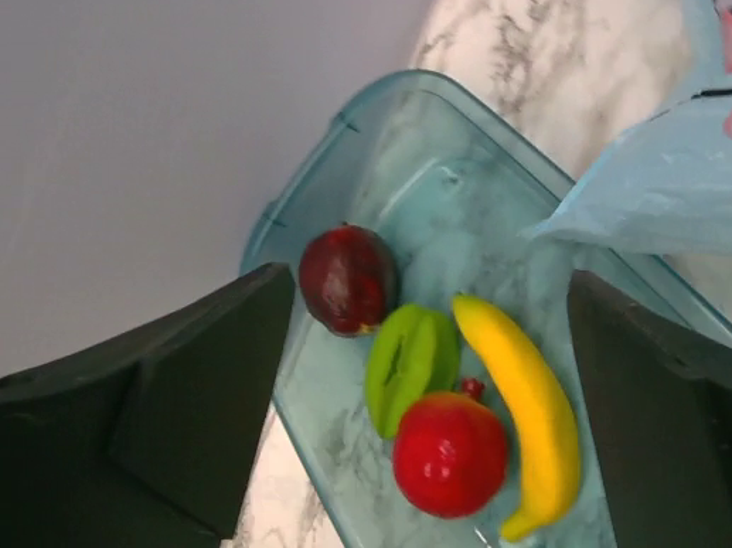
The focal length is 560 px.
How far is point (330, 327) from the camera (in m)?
0.417
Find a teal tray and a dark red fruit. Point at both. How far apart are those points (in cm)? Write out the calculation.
Teal tray: pixel (415, 164), depth ~ 47.7 cm
Dark red fruit: pixel (349, 271), depth ~ 40.5 cm
Offset in the image plane ~ 9.5 cm
Depth offset = 47.7 - 40.5 = 7.2 cm
Distance = sqrt(offset in the image plane**2 + depth offset**2) = sqrt(9.5**2 + 7.2**2) = 11.9 cm
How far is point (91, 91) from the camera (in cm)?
31.8
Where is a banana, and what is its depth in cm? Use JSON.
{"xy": [531, 391], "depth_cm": 34.0}
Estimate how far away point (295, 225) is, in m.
0.447
